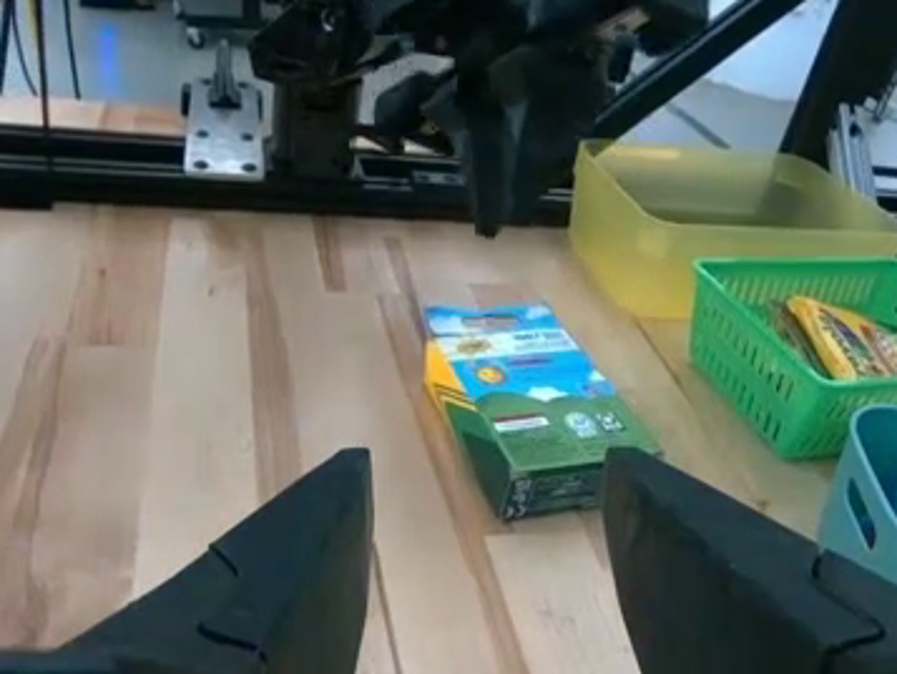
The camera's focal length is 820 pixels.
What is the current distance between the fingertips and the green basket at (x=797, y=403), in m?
Roughly 0.308 metres

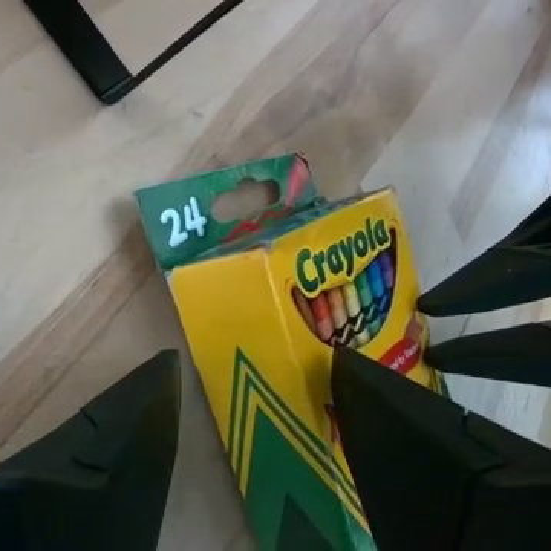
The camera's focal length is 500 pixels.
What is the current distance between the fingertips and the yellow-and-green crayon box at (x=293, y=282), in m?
Roughly 0.021 metres

